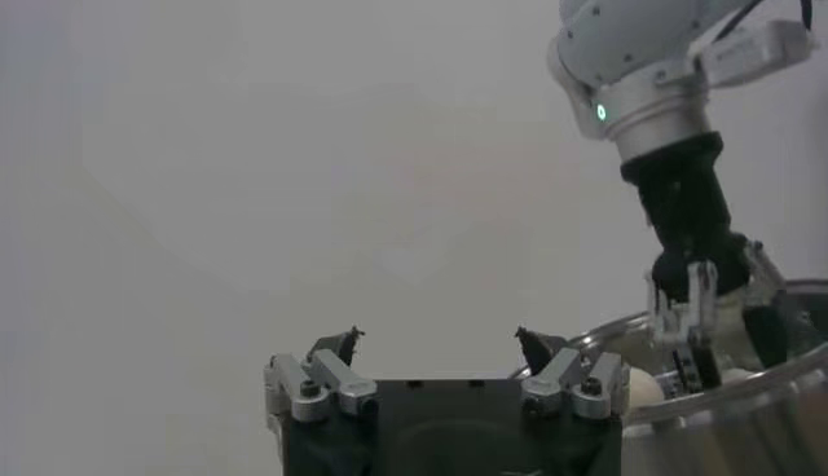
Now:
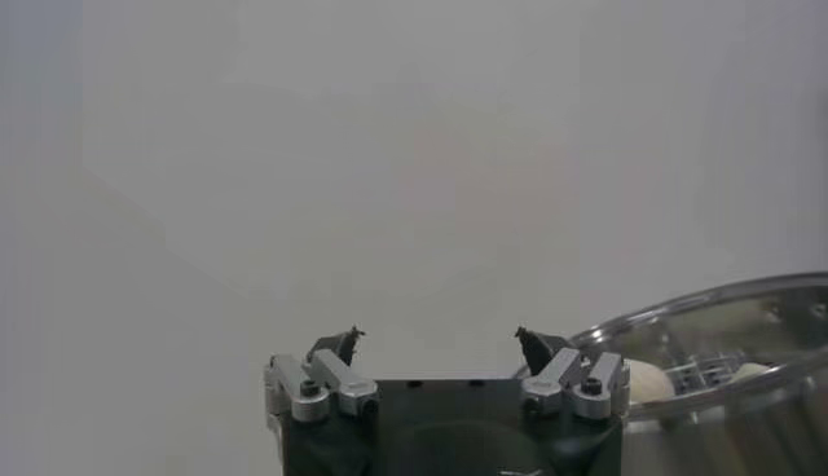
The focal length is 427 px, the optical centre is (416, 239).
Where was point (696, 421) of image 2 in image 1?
[684, 425]
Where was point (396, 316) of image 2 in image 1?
[390, 320]
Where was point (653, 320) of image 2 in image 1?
[643, 326]
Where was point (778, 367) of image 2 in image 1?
[762, 373]
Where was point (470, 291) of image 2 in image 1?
[463, 296]
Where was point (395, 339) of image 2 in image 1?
[389, 343]
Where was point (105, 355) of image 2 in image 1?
[97, 358]
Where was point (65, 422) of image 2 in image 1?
[55, 426]
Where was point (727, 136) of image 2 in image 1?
hidden
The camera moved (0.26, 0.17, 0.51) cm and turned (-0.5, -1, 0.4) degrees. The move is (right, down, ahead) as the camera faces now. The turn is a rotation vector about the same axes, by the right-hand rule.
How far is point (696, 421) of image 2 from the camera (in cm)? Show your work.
Match in image 1: (684, 425)
Lens distortion: small
With the camera's turn undone = (684, 425) rotated by (0.5, 1, -0.4) degrees = (695, 421)
Shift in x = 695 - 696 = -1 px, too small to triangulate
Estimated depth ≈ 23.9 cm
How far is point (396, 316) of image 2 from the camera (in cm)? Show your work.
Match in image 1: (390, 320)
Lens distortion: small
With the camera's turn undone = (390, 320) rotated by (0.5, 1, -0.4) degrees = (398, 316)
Shift in x = 398 - 396 = 2 px, too small to triangulate
Estimated depth ≈ 61.7 cm
